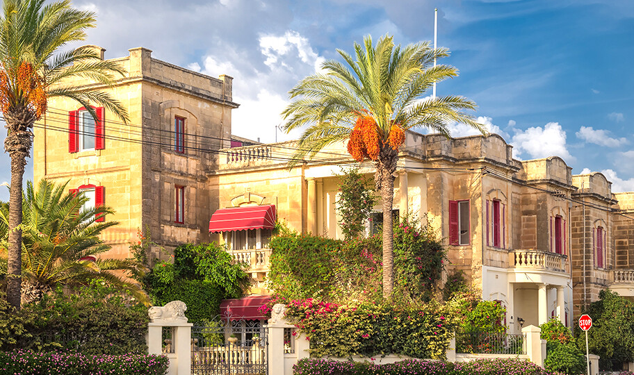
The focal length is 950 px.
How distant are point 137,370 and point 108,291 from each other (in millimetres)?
5260

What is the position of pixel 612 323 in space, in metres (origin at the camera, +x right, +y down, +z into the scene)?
(13.50, 6.24, 43.89)

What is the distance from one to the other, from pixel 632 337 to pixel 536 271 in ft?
23.4

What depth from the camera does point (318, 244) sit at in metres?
38.0

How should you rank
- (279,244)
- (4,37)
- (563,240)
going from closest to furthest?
(4,37) → (279,244) → (563,240)

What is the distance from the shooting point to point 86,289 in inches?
1223

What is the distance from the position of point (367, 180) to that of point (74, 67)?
583 inches

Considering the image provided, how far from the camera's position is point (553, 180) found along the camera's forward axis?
44.1 m

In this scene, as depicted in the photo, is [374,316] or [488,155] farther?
[488,155]

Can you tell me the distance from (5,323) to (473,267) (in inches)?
776

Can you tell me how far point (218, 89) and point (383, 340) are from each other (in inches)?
676

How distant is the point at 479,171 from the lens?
39387 mm

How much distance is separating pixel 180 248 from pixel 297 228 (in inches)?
199

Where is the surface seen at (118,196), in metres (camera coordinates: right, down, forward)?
(-8.37, 0.37, 39.97)

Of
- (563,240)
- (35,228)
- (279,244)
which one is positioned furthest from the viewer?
(563,240)

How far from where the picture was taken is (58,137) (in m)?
42.3

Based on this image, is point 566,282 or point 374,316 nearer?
point 374,316

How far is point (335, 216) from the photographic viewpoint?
136ft

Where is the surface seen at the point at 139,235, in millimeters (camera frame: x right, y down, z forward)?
(-7261, 1947, 38792)

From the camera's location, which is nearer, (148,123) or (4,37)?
(4,37)

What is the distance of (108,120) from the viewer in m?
40.7

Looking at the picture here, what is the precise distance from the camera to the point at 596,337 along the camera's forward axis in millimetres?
43095

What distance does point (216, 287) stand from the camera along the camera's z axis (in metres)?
39.4
